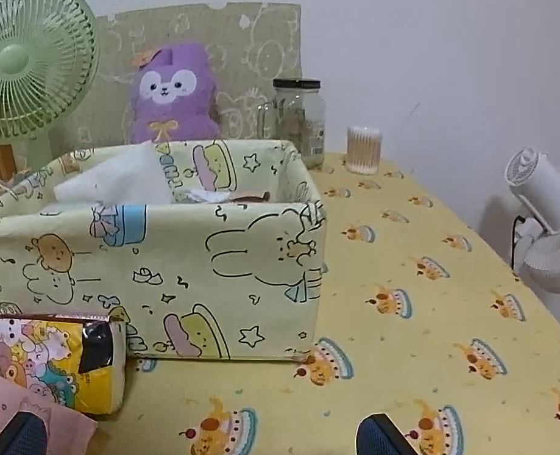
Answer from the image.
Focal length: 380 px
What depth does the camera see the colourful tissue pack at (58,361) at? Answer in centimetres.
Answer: around 15cm
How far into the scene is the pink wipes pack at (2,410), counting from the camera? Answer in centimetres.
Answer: around 13cm
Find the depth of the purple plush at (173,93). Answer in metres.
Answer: around 0.54m
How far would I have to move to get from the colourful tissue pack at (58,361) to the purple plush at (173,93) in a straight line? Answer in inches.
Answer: around 19in
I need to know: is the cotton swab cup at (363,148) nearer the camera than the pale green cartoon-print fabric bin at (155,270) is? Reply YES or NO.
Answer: NO
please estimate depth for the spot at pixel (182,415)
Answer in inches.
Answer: around 7in
